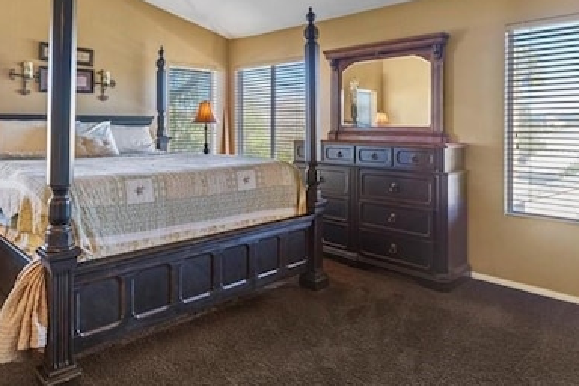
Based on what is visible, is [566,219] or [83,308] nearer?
[83,308]

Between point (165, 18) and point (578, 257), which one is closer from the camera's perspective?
point (578, 257)

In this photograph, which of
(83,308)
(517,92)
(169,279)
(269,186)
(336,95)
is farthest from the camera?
(336,95)

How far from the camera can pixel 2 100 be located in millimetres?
3676

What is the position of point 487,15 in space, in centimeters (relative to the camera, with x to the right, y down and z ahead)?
(158, -146, 379)

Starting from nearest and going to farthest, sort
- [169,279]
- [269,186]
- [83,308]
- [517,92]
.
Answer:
[83,308]
[169,279]
[269,186]
[517,92]

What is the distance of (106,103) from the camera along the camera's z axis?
4499 mm

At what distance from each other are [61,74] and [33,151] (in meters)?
1.89

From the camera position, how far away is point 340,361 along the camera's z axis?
259 cm

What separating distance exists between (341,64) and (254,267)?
2.47m

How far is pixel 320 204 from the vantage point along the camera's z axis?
3574 mm

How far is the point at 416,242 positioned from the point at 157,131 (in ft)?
9.79

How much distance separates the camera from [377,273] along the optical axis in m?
4.10

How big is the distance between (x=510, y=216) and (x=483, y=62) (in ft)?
4.13

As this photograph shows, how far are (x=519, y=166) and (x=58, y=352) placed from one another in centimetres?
353

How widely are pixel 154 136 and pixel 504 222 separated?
3.55 meters

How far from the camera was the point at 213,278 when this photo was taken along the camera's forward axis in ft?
9.34

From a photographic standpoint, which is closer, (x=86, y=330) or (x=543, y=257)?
(x=86, y=330)

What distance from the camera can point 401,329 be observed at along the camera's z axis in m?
3.04

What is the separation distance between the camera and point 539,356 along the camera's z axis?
2836mm

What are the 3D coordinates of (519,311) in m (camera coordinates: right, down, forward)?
(1.53, 0.78, 3.48)

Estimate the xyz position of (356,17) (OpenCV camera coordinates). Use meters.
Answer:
(0.66, -1.79, 4.51)

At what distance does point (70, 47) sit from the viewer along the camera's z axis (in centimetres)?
192
